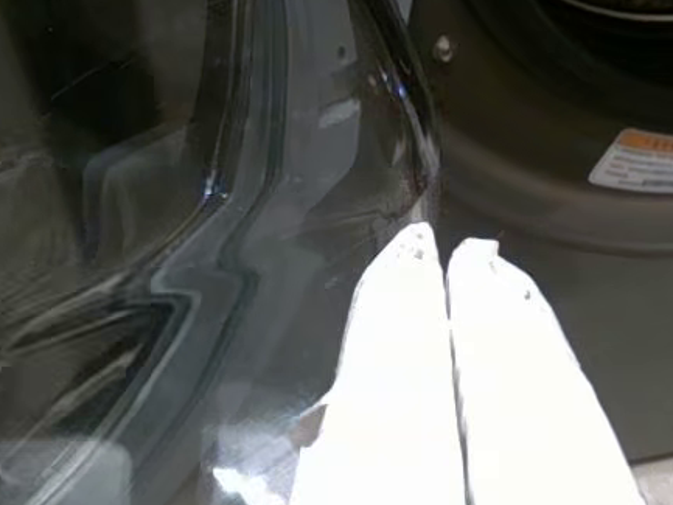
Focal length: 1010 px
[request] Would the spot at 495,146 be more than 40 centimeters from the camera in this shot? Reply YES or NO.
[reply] YES.
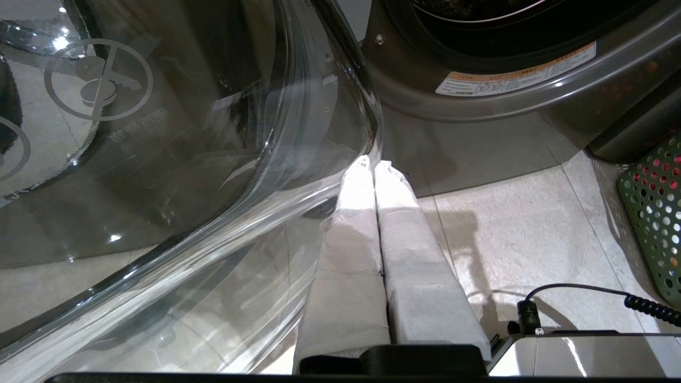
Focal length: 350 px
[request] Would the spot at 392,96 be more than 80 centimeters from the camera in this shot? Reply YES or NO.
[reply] NO.
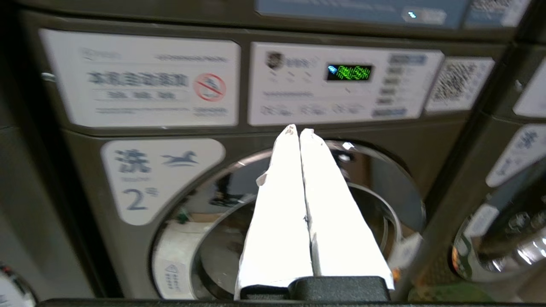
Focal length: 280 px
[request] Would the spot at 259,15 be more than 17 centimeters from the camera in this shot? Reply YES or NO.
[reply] YES.
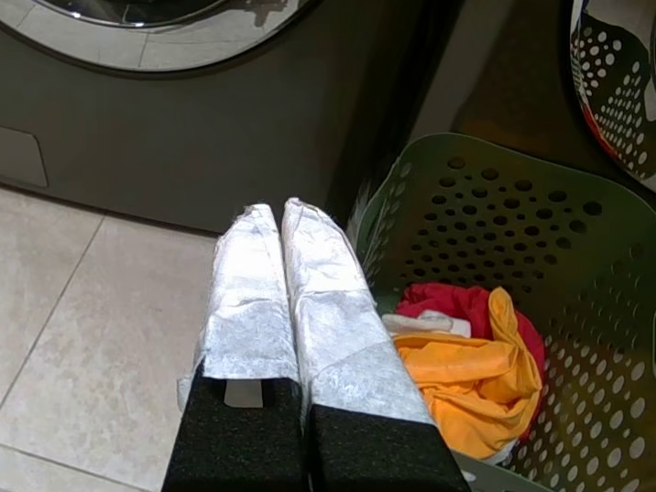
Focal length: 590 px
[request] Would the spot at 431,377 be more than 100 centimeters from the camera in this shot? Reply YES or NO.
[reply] NO.
